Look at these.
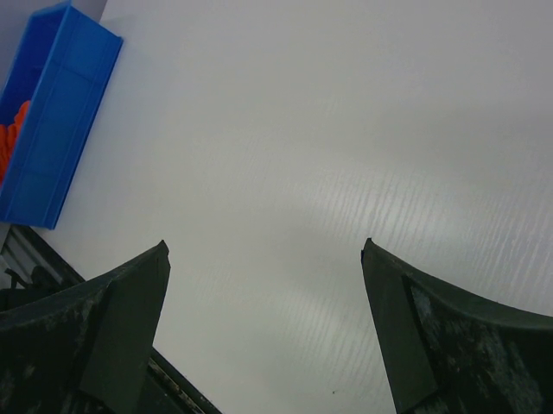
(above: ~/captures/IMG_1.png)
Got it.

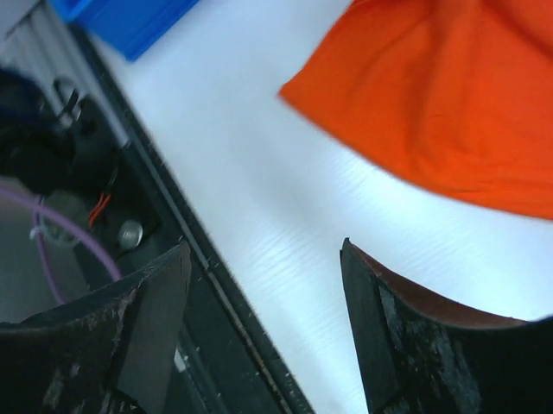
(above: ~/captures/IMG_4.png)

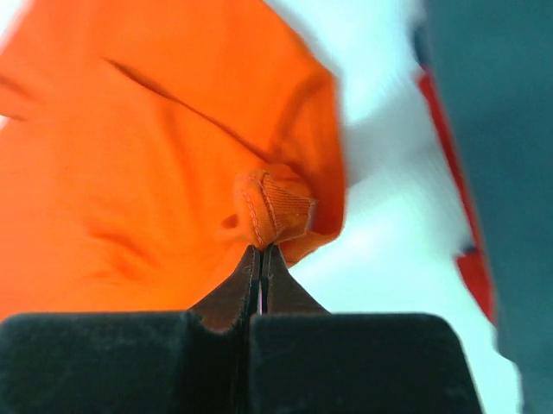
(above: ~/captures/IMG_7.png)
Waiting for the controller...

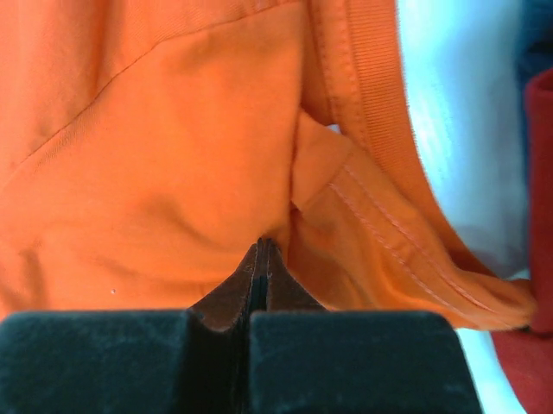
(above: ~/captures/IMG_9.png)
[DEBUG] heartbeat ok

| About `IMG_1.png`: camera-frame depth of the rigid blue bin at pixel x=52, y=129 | 50.3 cm |
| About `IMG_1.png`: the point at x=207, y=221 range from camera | 33.1 cm |
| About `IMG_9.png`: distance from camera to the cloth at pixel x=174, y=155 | 13.4 cm |
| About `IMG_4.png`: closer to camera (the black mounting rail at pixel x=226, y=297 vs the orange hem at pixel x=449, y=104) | The orange hem |
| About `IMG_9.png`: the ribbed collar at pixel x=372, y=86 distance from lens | 11.8 cm |
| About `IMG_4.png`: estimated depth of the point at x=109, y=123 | 39.0 cm |
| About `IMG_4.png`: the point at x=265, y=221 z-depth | 31.5 cm |
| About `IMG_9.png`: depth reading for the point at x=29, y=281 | 16.9 cm |
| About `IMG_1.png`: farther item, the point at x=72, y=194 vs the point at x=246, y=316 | The point at x=72, y=194 |
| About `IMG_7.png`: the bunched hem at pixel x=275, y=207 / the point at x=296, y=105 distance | 9.1 cm |
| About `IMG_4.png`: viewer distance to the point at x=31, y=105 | 27.1 cm |
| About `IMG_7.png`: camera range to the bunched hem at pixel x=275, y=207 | 14.5 cm |
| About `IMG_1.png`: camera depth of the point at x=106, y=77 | 54.2 cm |
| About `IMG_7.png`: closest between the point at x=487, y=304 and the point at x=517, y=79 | The point at x=517, y=79 |
